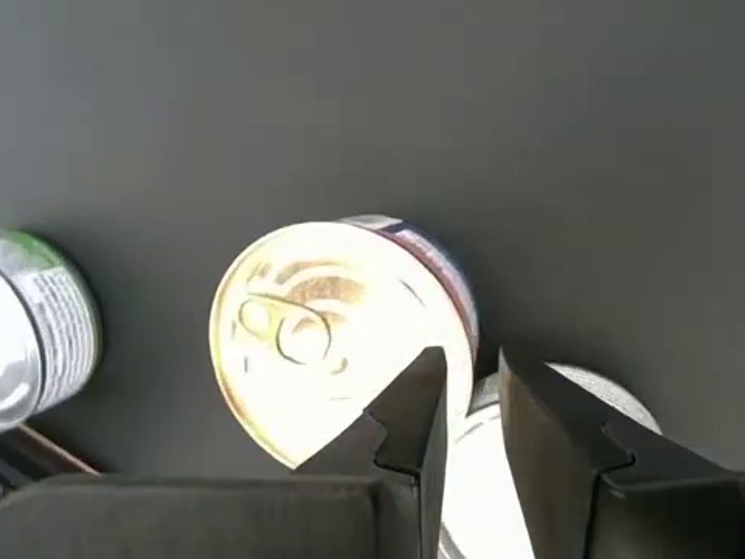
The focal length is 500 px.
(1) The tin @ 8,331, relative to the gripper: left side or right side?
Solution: For the tin @ 8,331, it's left.
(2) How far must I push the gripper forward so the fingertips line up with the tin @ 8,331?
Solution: 87 mm ahead.
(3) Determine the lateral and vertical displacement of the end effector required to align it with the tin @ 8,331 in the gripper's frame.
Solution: Shift 178 mm left and 32 mm down.
